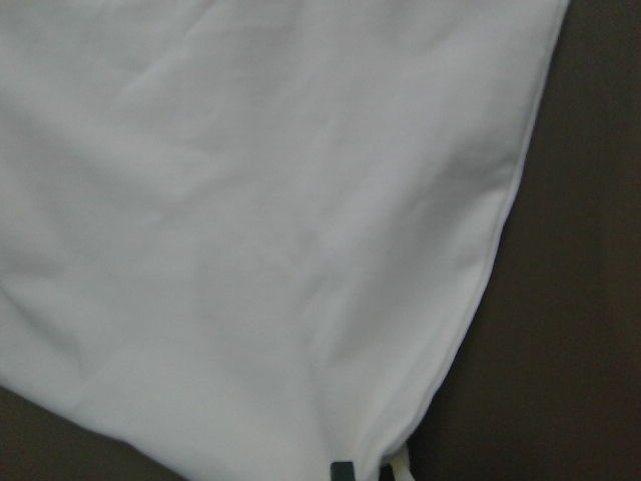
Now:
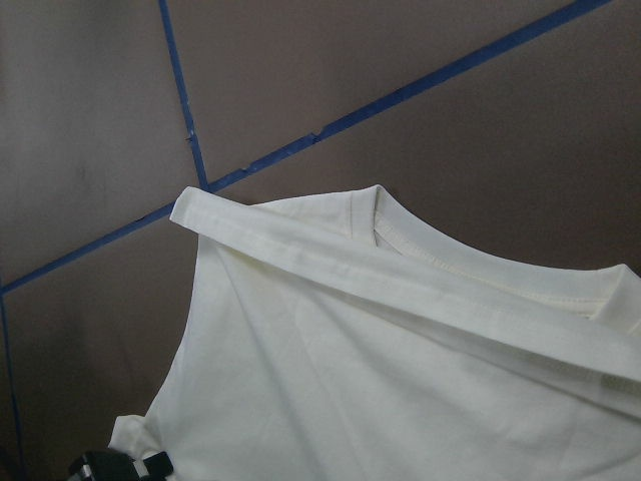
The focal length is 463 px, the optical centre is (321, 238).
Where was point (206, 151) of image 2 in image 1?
out of view
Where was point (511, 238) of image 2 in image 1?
out of view
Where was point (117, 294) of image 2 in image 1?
out of view
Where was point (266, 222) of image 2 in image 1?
out of view
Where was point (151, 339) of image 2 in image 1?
out of view
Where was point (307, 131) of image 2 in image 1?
out of view
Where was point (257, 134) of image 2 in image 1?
out of view
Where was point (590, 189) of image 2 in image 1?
out of view
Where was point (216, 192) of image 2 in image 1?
out of view
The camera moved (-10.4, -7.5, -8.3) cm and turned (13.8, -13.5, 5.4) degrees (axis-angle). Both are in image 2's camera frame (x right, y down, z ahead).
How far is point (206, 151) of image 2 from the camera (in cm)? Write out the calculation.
In image 1: out of view, so can't triangulate
Depth ≈ 44.0 cm
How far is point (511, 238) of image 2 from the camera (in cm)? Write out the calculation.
In image 1: out of view, so can't triangulate
Depth ≈ 30.1 cm
